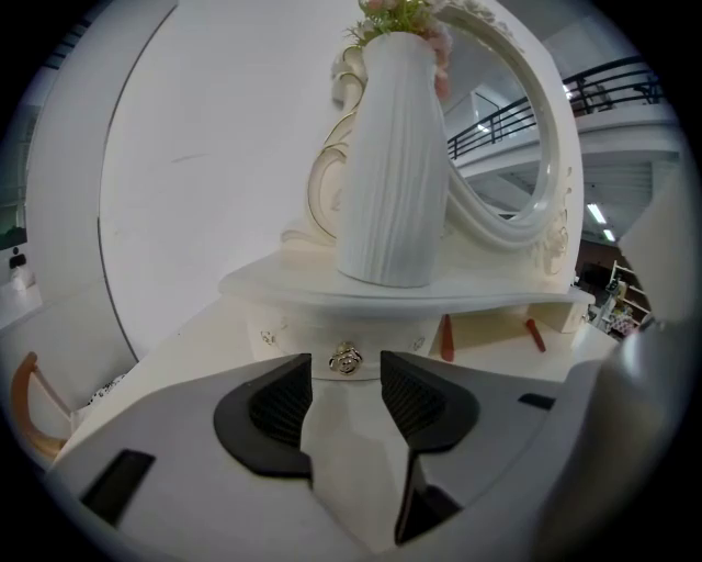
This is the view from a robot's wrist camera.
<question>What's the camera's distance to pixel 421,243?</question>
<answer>about 4.3 inches</answer>
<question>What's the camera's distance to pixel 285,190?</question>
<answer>about 8.0 inches</answer>
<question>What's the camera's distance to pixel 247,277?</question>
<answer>about 4.3 inches</answer>
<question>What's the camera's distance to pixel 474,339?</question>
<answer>about 7.8 inches</answer>
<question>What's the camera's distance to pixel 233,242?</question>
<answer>about 8.7 inches</answer>
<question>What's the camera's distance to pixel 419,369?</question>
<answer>about 2.7 inches</answer>
